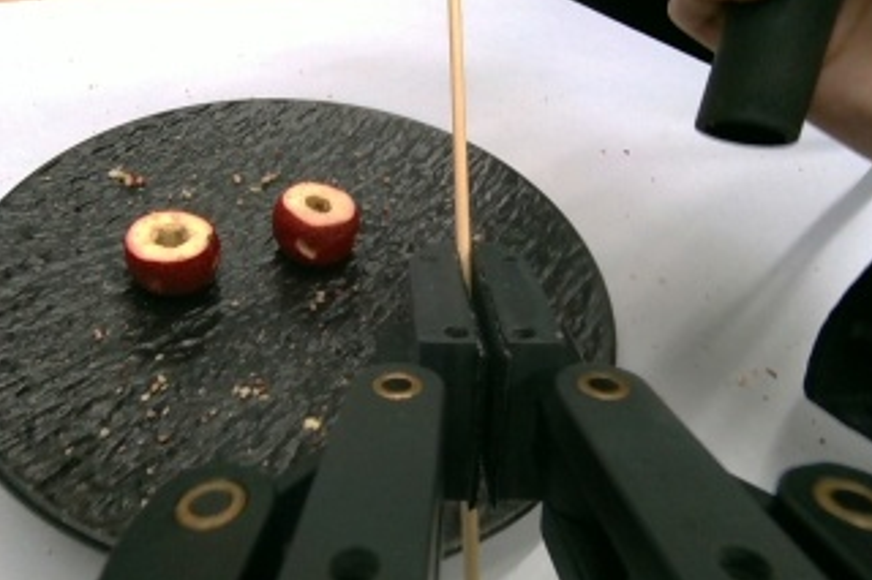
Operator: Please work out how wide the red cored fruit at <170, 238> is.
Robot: 27mm
